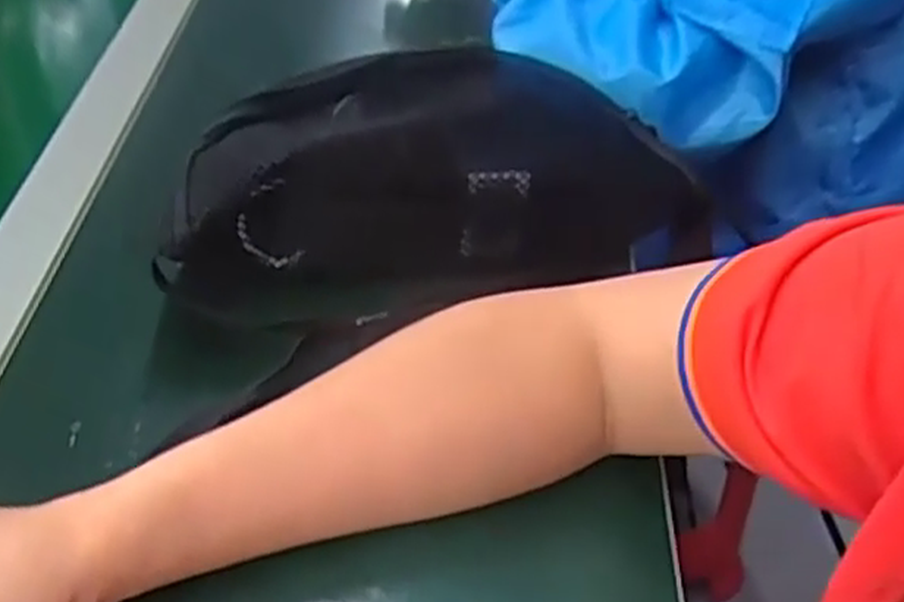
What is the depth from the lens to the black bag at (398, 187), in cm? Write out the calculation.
Edges: (153, 277), (684, 172)
Physical size parallel to the image plane ~ 27.4 cm
Apparent size = sqrt((684 - 153)**2 + (277 - 172)**2) = 541 px
Focal length ~ 950 px
Depth = focal length * physical size / apparent size = 950 * 27.4 / 541 = 48.1 cm
